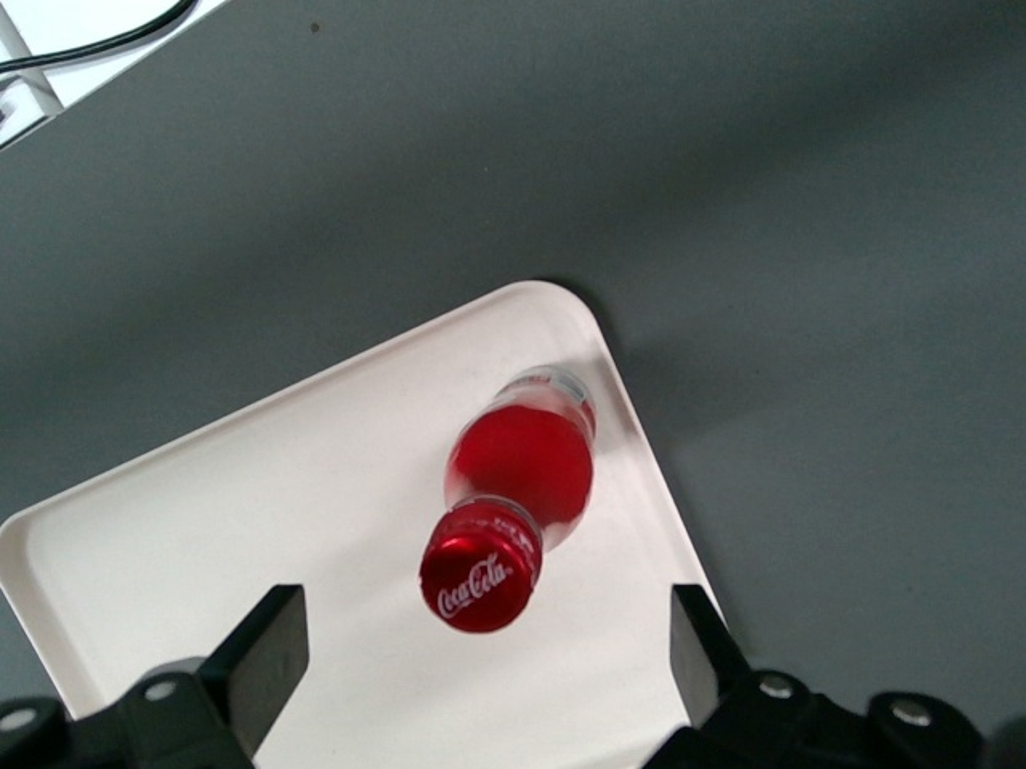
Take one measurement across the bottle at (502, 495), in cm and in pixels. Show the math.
True span ≈ 4.7 cm
Opposite edges: (445, 467), (572, 530)
Span in the image = sqrt((572 - 445)^2 + (530 - 467)^2) = 142 px
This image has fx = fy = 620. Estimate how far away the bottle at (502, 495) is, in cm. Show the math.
Depth = focal length * true span / span in the image = 620 * 4.7 / 142 = 20.5 cm
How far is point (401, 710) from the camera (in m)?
0.351
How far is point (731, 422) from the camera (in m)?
0.311
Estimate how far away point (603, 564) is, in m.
0.327
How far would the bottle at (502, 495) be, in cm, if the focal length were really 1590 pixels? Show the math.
Depth = focal length * true span / span in the image = 1590 * 4.7 / 142 = 52.6 cm
